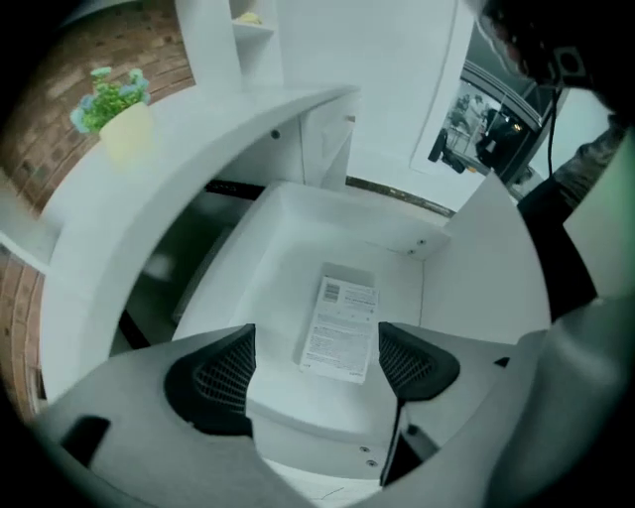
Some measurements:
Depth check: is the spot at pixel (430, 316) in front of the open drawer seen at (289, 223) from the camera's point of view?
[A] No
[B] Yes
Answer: B
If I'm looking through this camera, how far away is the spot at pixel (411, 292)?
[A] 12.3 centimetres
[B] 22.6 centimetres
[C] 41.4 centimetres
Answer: B
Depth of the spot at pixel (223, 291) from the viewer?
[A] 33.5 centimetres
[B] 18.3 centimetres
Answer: B
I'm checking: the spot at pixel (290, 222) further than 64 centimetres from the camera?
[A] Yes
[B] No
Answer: B
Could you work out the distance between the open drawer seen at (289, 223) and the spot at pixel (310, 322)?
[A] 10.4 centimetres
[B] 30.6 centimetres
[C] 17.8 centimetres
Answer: C
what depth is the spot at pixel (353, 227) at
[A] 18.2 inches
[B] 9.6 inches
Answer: B
